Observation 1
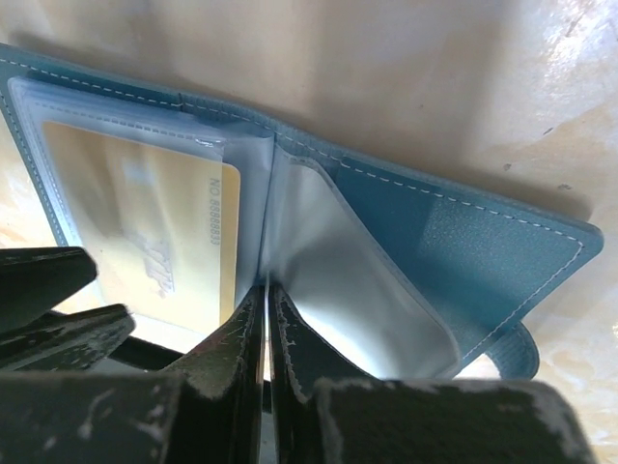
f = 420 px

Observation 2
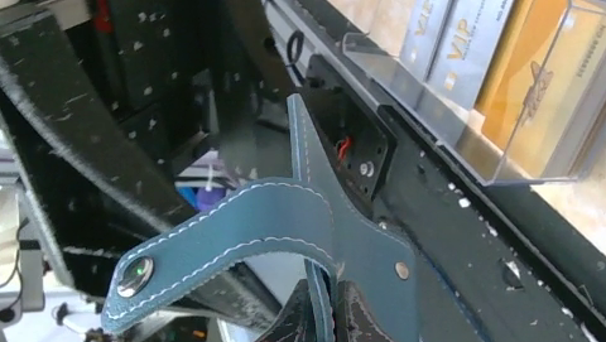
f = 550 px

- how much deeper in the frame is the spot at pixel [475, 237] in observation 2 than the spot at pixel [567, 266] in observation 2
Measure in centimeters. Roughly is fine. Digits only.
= 5
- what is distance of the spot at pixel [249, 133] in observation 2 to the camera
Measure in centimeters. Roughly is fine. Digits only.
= 23
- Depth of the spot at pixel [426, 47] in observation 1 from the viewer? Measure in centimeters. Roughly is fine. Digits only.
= 8
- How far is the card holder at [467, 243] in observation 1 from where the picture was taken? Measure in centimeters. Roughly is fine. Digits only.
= 10
